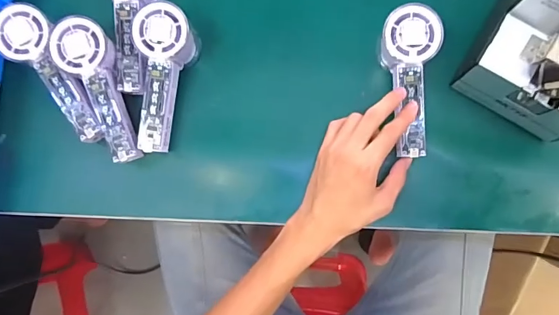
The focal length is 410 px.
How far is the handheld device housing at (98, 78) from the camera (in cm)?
42.9
